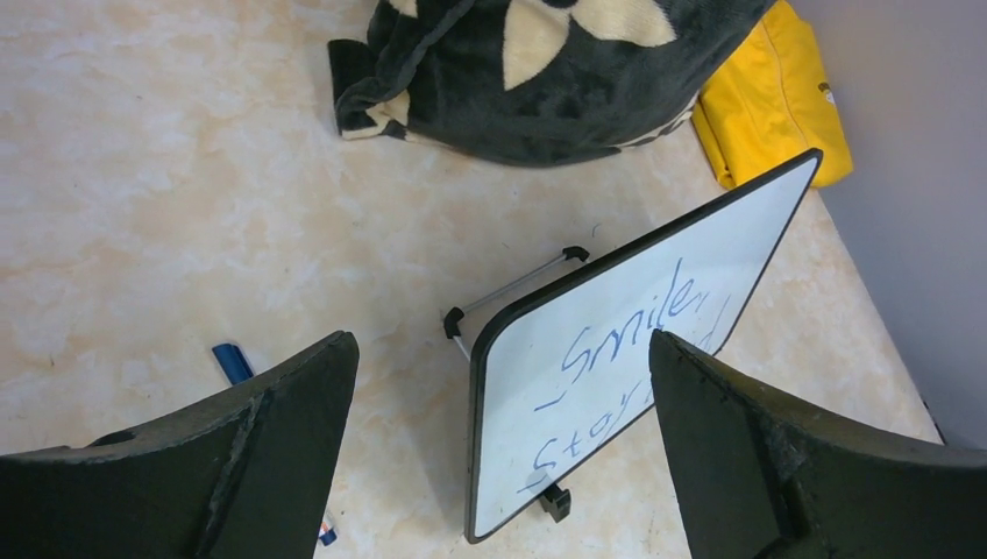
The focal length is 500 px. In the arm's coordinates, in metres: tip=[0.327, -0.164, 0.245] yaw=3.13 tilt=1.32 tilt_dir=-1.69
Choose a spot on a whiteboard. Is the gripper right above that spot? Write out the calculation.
Whiteboard: pixel (560, 375)
Where the gripper would land: (370, 438)
Gap right in the picture ≈ 0.073 m
Gap up in the picture ≈ 0.019 m
Picture right, in the arm's axes = (cos(yaw), sin(yaw)) = (cos(3.13), sin(3.13)) = (-1.000, 0.012)
Picture up, in the arm's axes = (-sin(yaw), cos(yaw)) = (-0.012, -1.000)
Move = gap right * picture right + gap up * picture up = 0.073 * (-1.000, 0.012) + 0.019 * (-0.012, -1.000) = (-0.073, -0.018) m
Goal = tip + move = (0.327, -0.164) + (-0.073, -0.018) = (0.254, -0.182) m
Length of the move = sqrt((-0.073)^2 + (-0.018)^2) = 0.075 m
Lined up (within 0.02 m)? 0.075 >= 0.02, so no
